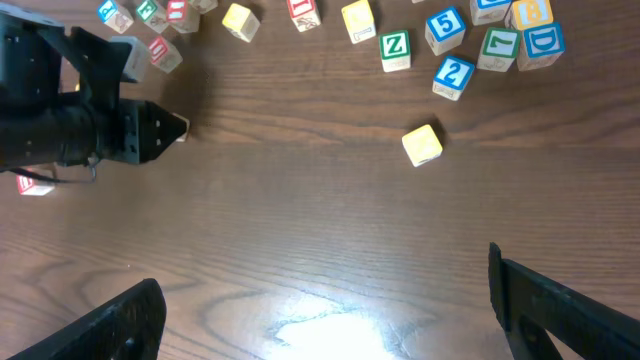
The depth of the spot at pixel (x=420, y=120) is 0.355 m.
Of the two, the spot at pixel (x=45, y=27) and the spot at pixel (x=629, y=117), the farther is the spot at pixel (x=629, y=117).
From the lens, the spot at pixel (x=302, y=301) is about 0.368 m away.
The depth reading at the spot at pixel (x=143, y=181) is 0.450 m.
